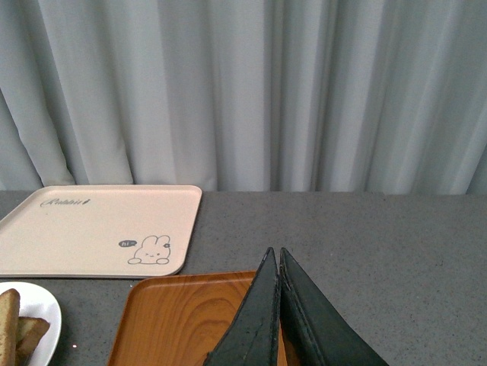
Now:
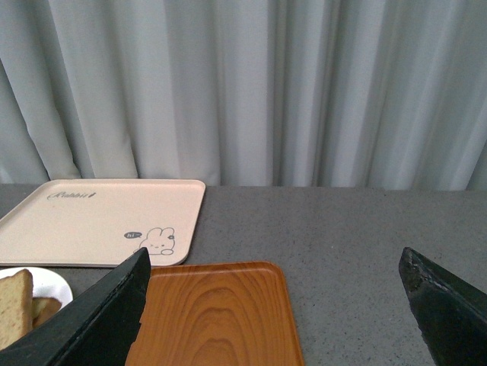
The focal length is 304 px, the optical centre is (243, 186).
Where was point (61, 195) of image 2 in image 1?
[54, 202]
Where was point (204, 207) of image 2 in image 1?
[200, 213]
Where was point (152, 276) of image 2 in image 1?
[147, 287]
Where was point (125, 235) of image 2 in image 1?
[120, 244]
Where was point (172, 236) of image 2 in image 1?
[167, 245]
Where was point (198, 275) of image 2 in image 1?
[195, 286]
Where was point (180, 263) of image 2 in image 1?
[176, 273]
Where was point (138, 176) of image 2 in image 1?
[134, 182]
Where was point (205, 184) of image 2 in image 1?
[201, 190]
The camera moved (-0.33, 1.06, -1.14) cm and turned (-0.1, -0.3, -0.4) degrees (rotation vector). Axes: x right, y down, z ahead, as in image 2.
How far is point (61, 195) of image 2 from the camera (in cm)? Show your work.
In image 1: (54, 202)
Lens distortion: small
Corrected for the turn = (54, 202) rotated by (0.1, 0.3, 0.4) degrees = (56, 200)
Parallax in x = 56 - 61 = -5 px, too small to triangulate
Depth: about 67.5 cm
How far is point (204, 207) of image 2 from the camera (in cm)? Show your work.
In image 1: (200, 213)
Lens distortion: small
Corrected for the turn = (200, 213) rotated by (0.1, 0.3, 0.4) degrees = (201, 212)
Parallax in y = 212 - 207 = 5 px, too small to triangulate
Depth: about 63.6 cm
